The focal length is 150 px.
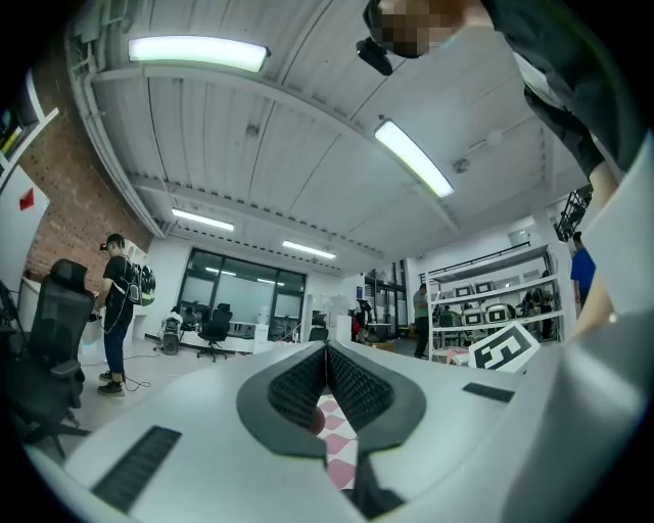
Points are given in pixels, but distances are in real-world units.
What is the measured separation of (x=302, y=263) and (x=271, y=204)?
8.846 feet

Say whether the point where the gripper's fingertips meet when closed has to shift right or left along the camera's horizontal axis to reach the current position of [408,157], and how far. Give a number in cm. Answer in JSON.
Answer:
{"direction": "right", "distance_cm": 77.2}

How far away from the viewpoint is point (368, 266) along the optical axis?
4.80 meters

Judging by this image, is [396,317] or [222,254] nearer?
[222,254]

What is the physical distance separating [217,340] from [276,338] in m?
1.78

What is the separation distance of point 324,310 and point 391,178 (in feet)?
12.56

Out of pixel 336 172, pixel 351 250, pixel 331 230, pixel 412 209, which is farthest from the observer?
pixel 351 250

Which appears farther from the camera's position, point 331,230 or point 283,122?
point 331,230

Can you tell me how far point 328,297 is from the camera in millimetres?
4703

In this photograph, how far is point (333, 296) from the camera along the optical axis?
15.718ft

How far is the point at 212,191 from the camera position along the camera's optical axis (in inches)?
84.70

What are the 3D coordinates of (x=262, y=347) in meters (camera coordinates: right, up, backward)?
(-1.638, -2.181, -3.498)

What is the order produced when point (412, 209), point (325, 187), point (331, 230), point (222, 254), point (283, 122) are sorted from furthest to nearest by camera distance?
point (222, 254)
point (331, 230)
point (412, 209)
point (325, 187)
point (283, 122)

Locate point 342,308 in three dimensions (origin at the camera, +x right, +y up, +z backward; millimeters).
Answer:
(549, -1503, -4885)

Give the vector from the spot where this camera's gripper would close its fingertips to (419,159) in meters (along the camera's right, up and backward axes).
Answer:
(0.893, 1.051, -1.076)

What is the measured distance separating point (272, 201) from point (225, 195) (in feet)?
2.80

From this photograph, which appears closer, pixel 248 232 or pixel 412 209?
pixel 412 209

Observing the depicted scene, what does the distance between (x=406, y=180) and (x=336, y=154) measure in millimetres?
900

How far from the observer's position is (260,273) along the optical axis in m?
4.48

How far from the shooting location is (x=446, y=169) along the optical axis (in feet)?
4.98

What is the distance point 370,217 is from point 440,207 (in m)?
1.20

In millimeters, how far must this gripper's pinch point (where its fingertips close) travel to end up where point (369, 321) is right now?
5790

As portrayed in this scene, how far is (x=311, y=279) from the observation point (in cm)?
506.1

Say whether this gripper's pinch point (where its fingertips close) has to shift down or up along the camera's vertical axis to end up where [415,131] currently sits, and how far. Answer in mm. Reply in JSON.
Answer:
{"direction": "up", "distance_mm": 1454}

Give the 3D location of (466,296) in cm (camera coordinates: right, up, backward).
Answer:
(211.1, -50.7, -181.4)

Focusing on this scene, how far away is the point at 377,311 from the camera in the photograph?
580.9 cm

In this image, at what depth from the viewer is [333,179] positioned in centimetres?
199.0
